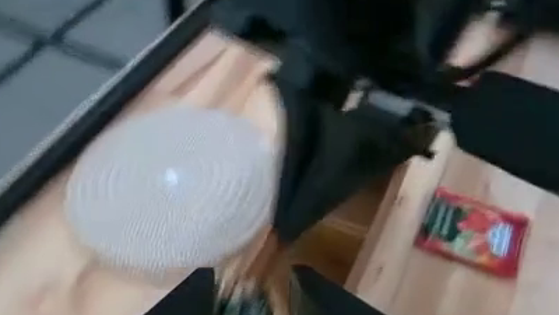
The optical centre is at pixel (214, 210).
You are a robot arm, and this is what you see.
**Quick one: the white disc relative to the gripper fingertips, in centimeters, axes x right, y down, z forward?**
-4.9, -4.0, 30.7

